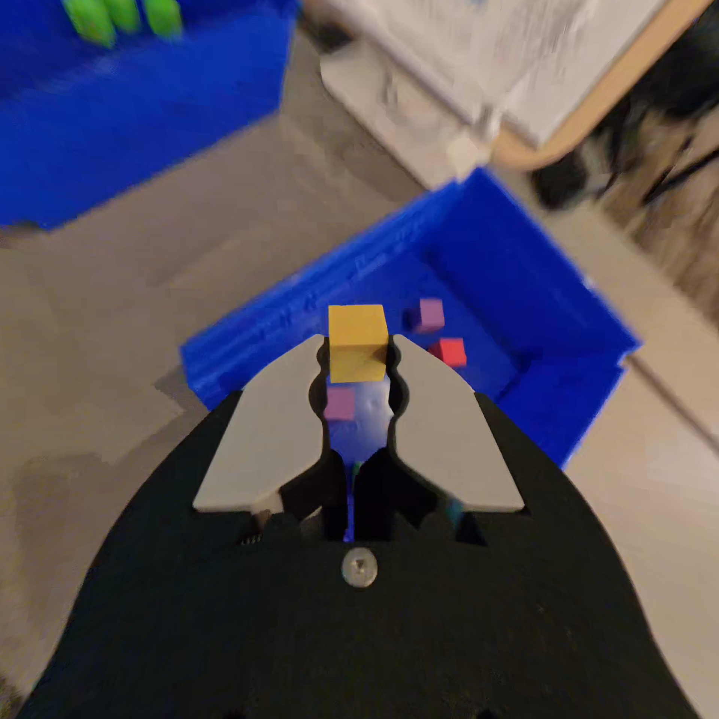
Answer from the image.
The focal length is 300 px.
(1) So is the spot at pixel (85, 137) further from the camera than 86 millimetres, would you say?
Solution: Yes
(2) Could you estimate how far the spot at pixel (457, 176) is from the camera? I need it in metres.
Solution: Approx. 0.389 metres
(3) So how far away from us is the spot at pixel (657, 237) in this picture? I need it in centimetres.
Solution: Approx. 167.7 centimetres
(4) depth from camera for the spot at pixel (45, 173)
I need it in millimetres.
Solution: Approx. 211 millimetres
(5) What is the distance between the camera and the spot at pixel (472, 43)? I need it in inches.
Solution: Approx. 10.0 inches
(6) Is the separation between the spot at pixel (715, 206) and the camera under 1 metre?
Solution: No
